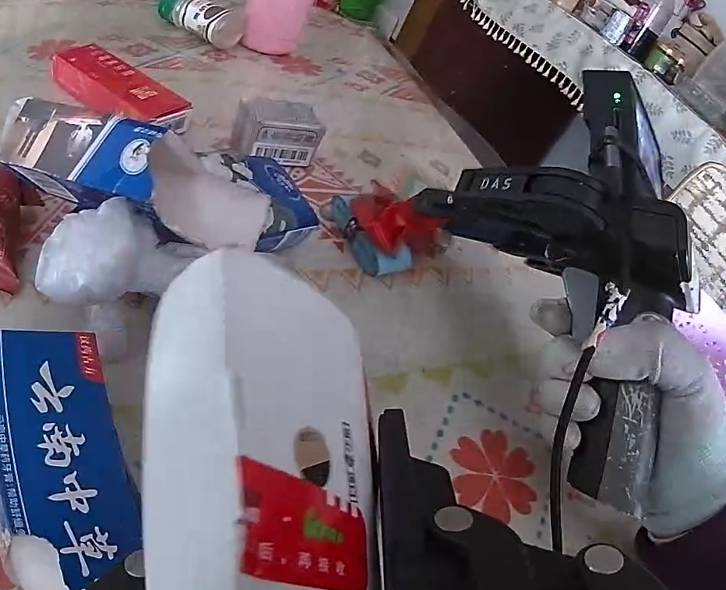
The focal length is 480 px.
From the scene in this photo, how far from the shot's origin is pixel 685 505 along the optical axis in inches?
7.08

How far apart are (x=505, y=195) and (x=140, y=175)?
15.9 centimetres

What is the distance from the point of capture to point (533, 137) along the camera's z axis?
5.621 feet

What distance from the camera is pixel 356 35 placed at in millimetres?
582

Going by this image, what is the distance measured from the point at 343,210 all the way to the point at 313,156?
0.063m

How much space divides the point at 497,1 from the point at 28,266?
1509mm

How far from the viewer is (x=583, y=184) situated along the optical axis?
7.48 inches

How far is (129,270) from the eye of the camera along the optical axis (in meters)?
0.162

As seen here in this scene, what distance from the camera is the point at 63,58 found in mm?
287

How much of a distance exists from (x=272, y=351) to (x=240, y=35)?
0.449 meters

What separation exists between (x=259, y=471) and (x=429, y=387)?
19.4 cm

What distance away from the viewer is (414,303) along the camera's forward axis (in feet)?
0.938

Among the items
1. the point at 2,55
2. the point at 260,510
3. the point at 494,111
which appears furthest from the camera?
the point at 494,111

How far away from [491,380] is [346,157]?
0.204 meters

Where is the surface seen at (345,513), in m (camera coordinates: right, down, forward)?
(-0.003, 0.039, 0.079)

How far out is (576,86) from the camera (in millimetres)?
1074

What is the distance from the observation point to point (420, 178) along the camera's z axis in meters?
0.384

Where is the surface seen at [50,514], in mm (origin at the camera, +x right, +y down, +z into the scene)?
(-94, 65, 110)

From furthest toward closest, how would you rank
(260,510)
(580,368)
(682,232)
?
(580,368) > (682,232) > (260,510)

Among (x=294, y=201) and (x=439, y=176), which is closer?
(x=294, y=201)

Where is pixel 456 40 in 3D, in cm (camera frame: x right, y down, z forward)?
(31.7, -87.0, 145.5)
